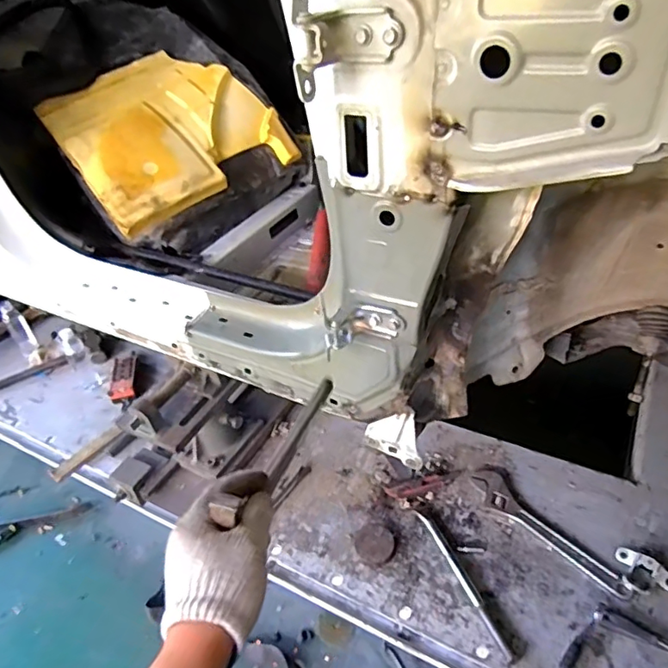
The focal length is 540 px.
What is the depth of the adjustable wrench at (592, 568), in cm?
110.0
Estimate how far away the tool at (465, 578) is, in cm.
103.6
